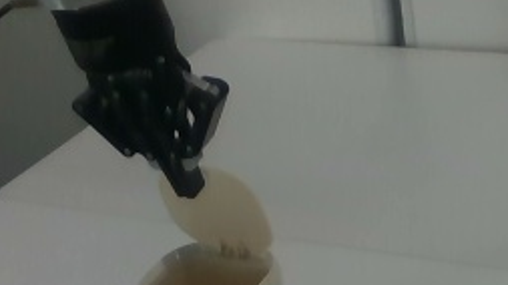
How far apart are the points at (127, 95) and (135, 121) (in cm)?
2.1
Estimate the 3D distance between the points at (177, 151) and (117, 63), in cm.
9.3
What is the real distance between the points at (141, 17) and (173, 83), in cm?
5.5
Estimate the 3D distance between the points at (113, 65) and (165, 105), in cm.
5.6
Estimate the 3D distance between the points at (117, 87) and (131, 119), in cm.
2.7
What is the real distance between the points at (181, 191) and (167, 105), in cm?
8.5
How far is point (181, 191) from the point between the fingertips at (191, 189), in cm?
1.0
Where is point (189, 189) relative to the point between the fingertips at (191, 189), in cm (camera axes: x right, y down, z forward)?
0.1, 0.2, -1.6
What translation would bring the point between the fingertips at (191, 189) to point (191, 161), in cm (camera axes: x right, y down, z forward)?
0.4, -1.9, -2.9
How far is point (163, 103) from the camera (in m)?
0.895
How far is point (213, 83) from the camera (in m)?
0.886
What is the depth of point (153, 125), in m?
0.907
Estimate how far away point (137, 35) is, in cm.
84.6
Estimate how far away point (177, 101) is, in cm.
89.3
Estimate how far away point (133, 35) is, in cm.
84.5
